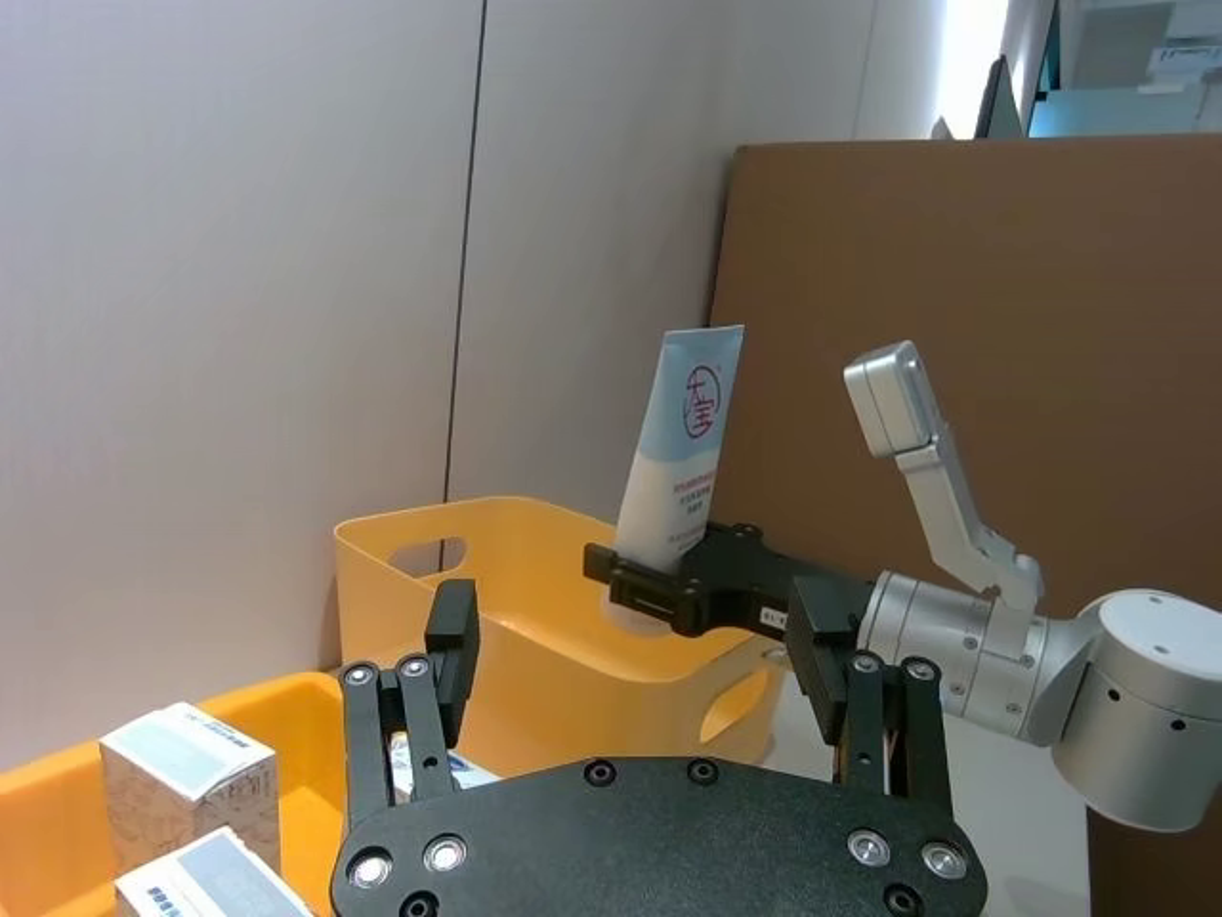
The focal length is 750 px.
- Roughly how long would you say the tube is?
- 12.7cm
